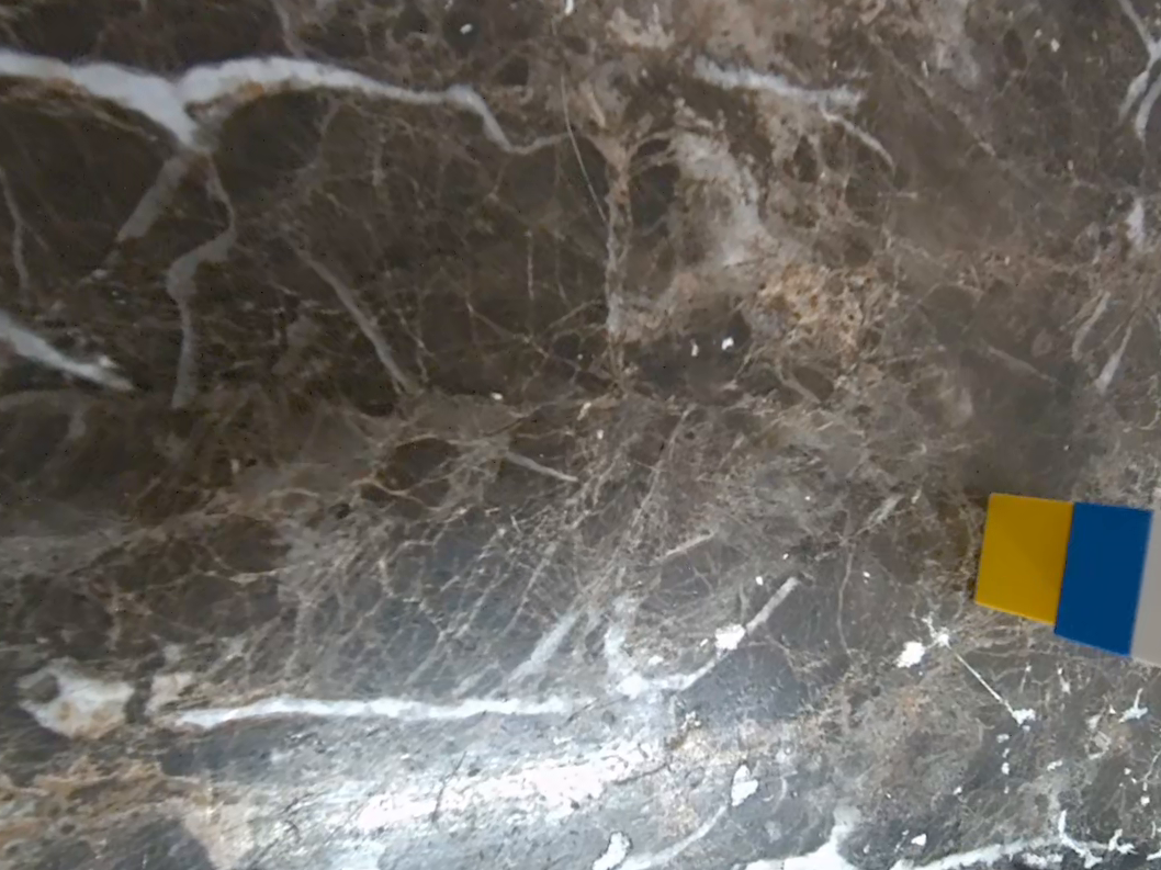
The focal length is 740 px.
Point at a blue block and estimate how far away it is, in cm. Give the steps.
Position in the image: (1111, 532)
Opposite edges: (1091, 644), (1114, 506)
Span in the image = sqrt((1114 - 1091)**2 + (644 - 506)**2) = 140 px
Physical span ~ 3.1 cm
Depth = focal length * physical span / span in the image = 740 * 3.1 / 140 = 16.4 cm
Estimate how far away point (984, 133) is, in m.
0.205
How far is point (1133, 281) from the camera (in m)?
0.237
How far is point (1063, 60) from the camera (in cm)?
21.3
